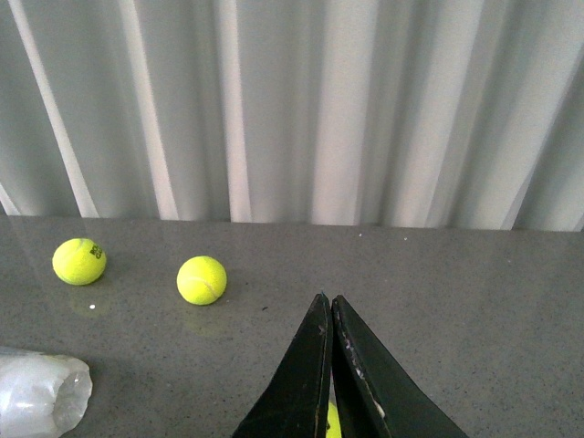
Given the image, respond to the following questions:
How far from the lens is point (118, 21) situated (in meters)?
0.54

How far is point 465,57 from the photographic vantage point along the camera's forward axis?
21.29 inches

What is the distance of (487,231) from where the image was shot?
0.70 m

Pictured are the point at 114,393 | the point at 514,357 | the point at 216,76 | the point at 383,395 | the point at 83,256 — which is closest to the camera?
the point at 383,395

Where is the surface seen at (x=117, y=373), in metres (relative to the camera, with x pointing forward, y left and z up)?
(0.417, 0.203, -0.174)

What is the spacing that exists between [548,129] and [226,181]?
56.0 centimetres

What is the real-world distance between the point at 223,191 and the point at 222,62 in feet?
0.77

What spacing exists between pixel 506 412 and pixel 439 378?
72mm

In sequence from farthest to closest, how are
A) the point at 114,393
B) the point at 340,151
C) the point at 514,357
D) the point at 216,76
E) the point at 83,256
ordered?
the point at 340,151 → the point at 216,76 → the point at 83,256 → the point at 514,357 → the point at 114,393

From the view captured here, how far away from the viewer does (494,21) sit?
526 millimetres

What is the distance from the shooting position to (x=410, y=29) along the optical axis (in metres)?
0.54

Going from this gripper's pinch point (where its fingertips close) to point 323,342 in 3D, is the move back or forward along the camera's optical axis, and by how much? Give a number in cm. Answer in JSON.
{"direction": "back", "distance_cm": 2.2}

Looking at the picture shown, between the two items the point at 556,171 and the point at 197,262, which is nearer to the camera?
the point at 197,262

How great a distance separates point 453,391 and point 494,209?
40.9 centimetres

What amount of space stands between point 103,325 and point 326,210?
41.6 centimetres

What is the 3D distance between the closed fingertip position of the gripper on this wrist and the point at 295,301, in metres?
0.43

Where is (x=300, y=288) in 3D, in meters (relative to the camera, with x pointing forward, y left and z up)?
(0.544, -0.012, -0.098)

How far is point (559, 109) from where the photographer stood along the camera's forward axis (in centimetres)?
58.9

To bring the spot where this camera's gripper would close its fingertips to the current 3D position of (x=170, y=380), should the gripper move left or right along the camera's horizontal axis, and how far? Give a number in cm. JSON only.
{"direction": "left", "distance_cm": 14.7}

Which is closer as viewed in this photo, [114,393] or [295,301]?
[114,393]

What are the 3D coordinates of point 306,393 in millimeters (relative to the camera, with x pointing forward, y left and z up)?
(65, -2, -31)

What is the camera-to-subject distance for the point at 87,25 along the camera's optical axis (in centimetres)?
54.7

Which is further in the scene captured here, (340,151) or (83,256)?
(340,151)

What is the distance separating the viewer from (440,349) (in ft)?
1.50

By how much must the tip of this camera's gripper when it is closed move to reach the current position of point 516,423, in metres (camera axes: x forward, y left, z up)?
(0.275, -0.226, -0.187)

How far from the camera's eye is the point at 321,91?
583 millimetres

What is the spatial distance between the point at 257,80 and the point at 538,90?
44.4 cm
